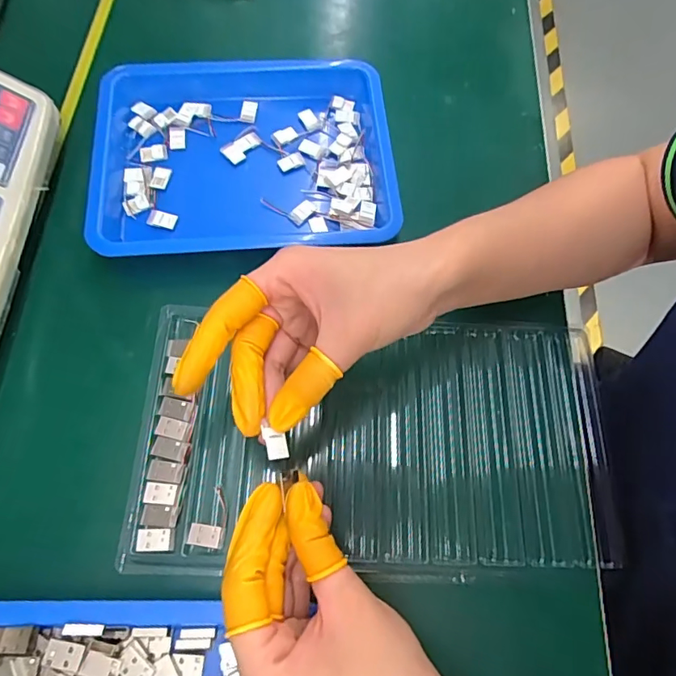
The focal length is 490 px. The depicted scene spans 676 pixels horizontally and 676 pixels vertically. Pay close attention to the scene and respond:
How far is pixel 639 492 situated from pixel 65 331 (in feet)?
1.195

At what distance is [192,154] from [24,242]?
0.136 meters

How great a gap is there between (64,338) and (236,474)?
152mm

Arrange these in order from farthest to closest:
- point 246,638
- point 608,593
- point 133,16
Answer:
point 133,16 → point 608,593 → point 246,638

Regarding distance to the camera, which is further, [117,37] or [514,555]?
[117,37]

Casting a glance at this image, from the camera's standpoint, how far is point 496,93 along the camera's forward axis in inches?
16.65

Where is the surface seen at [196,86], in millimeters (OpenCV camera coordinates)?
(-114, -203, 393)

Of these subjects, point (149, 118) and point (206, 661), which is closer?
point (206, 661)

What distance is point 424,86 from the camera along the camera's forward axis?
1.399ft

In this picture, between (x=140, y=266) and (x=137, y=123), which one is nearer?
(x=140, y=266)

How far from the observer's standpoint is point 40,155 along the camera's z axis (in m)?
0.346

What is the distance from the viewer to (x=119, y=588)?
0.273 metres

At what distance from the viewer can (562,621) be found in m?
0.281

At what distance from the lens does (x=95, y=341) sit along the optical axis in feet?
1.081

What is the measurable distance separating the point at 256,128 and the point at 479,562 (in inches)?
13.71

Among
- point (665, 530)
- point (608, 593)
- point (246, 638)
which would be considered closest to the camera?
point (246, 638)

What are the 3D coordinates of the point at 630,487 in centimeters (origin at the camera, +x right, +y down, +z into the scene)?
(16.3, 8.4, 27.2)

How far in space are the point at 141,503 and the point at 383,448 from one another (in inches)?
5.87

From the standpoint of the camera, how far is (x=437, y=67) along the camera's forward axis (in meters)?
0.430

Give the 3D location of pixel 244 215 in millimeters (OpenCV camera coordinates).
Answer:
(-70, -91, 363)

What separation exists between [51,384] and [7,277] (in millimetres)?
73

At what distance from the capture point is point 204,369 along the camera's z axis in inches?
9.18

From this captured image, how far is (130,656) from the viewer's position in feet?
0.811
